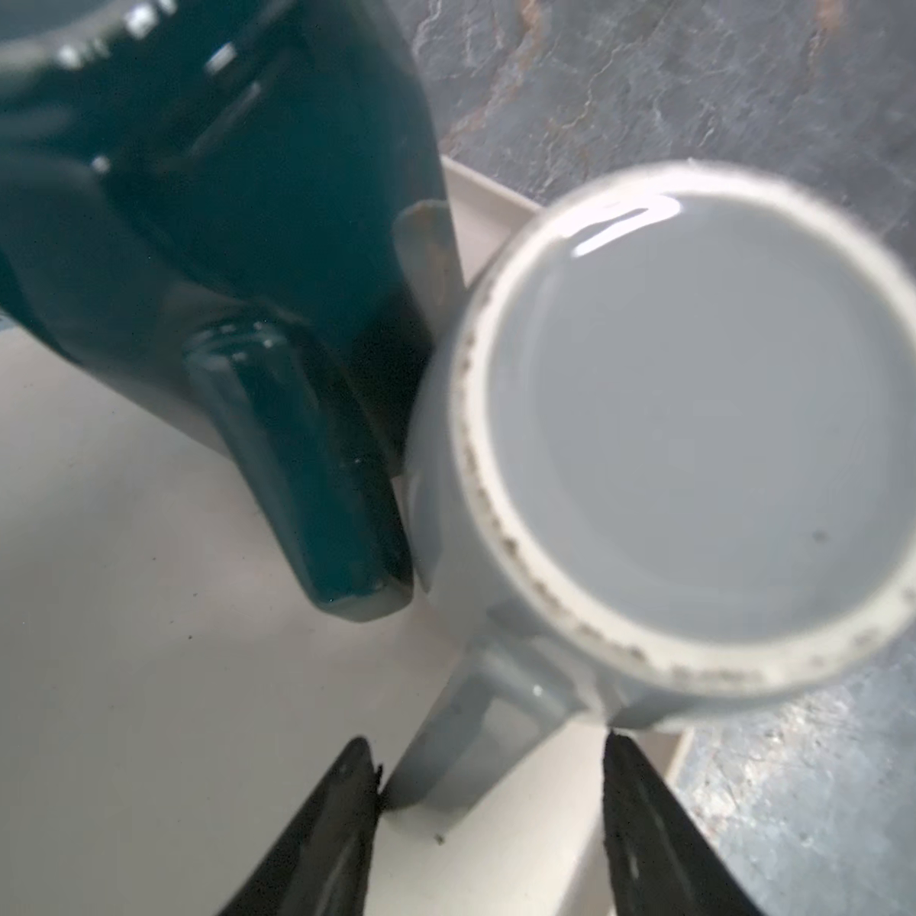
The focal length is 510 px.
(1) Vertical direction only, in the image: which way is the teal mug at (122, 197) from the grey mug at (708, 428), up or down?
Solution: up
(2) To put the teal mug at (122, 197) where the grey mug at (708, 428) is, should it go right or left in the photo?
Solution: right
